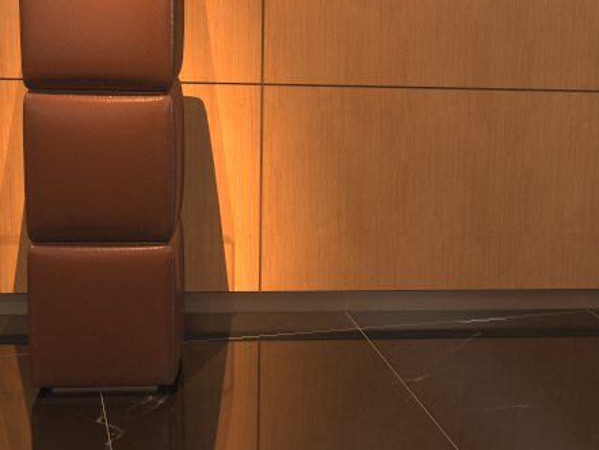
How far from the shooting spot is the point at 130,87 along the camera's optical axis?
3.84 metres

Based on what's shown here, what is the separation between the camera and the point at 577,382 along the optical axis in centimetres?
419

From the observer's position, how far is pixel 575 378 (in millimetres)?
4224

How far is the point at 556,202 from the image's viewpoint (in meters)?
4.81

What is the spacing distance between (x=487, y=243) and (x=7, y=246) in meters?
1.86

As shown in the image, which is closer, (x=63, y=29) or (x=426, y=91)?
(x=63, y=29)

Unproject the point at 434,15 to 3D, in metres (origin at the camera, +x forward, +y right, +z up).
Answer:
(4.60, 0.52, 0.81)

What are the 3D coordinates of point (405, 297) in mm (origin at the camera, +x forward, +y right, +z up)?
(4945, 437, -298)

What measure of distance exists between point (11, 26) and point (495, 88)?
1.84 meters

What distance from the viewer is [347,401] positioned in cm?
404

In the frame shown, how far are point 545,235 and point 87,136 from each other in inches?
77.0

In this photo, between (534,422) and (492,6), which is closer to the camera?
(534,422)

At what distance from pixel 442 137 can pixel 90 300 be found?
5.07ft

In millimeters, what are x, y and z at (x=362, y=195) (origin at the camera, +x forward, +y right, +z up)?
(4773, 250, 115)

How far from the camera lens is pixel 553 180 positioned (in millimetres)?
4786

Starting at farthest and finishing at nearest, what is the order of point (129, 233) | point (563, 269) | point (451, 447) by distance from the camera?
point (563, 269) → point (129, 233) → point (451, 447)

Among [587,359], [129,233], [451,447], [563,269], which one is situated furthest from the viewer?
[563,269]

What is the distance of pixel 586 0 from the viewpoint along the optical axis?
15.1 feet

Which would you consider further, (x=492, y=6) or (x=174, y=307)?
(x=492, y=6)

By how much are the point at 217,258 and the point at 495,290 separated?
1145mm

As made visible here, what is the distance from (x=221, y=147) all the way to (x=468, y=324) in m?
1.20

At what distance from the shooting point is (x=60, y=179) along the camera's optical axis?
153 inches

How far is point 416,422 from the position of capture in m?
3.88
